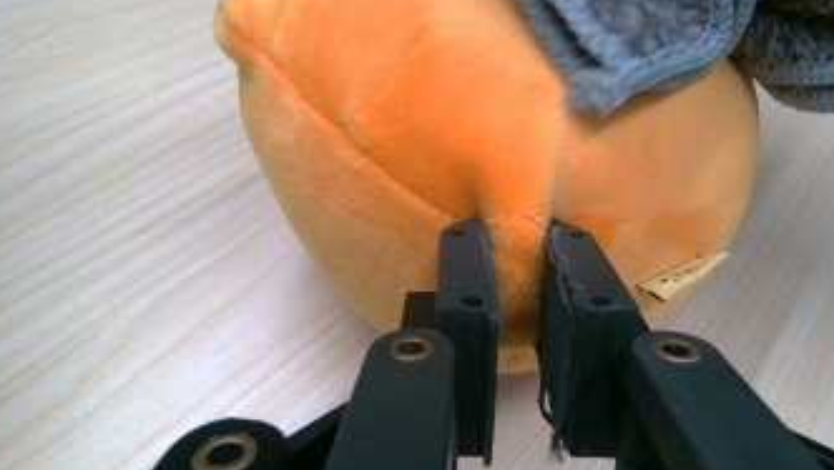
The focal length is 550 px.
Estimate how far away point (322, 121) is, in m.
0.102
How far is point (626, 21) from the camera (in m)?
0.106
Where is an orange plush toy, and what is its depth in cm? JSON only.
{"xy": [415, 129], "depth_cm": 9.5}
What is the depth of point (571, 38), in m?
0.091
